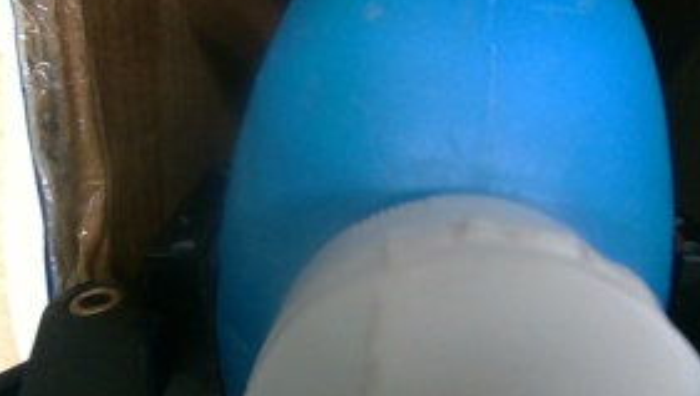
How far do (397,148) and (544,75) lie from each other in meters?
0.024

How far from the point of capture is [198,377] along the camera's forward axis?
0.091m

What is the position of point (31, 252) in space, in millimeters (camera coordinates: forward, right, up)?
(268, -156, -27)

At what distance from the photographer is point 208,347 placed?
90 mm

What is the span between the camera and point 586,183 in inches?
3.08

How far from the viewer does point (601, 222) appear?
7.9cm

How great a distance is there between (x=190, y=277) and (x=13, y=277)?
0.241 meters

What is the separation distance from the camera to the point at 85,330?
0.075 metres

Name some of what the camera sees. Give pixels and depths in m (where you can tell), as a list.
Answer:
- blue bottle (452, 85): 0.075 m
- white cap (477, 357)

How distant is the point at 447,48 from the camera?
75 mm

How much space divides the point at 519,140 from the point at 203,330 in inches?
2.26

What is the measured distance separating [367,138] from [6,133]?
248 mm

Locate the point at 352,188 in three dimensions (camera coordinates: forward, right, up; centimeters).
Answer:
(7.7, 0.0, 0.2)

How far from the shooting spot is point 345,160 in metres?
0.077

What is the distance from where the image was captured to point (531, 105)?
7.6 cm
